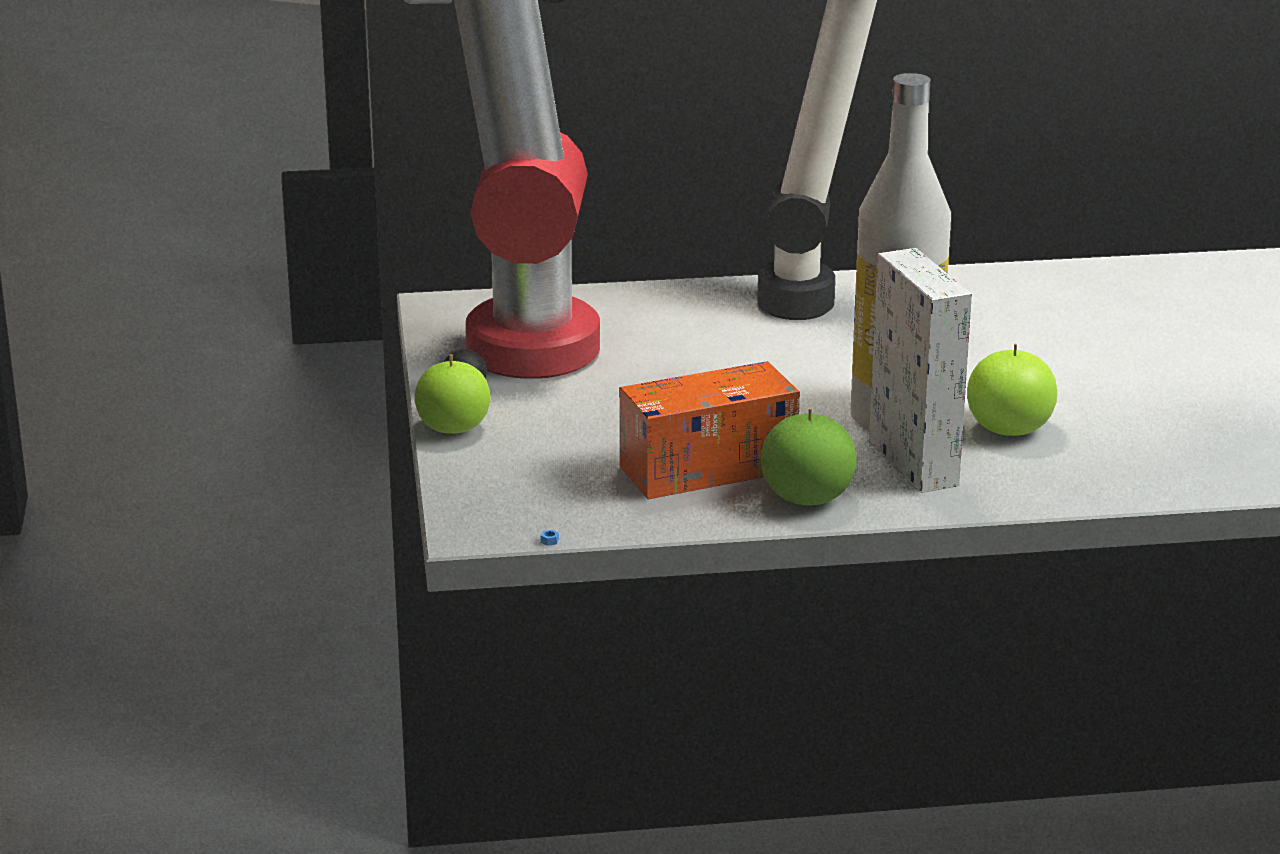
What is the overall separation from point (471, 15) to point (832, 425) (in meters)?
0.465

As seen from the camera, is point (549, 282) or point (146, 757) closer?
point (549, 282)

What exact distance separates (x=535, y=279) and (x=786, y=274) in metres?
0.261

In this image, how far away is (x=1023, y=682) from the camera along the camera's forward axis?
9.890 ft

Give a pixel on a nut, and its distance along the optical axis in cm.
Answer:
(549, 537), 195.1 cm

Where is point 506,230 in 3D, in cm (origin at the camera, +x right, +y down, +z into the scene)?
(-11.5, -16.9, 216.5)

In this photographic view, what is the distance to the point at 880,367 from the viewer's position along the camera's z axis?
2065mm

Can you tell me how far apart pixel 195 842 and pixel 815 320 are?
45.05 inches

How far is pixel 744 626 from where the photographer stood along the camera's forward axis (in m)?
2.927

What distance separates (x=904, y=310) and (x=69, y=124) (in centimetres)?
358.2

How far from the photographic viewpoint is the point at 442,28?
2.557 meters

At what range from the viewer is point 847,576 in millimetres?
2915

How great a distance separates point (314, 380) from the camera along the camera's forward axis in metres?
4.155

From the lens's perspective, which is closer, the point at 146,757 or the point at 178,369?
the point at 146,757

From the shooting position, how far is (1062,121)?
2693mm

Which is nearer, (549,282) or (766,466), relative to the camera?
(766,466)

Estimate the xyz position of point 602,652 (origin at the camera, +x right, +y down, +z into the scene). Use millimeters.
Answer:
(-44, 262, 2918)

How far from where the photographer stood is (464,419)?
209.7 cm
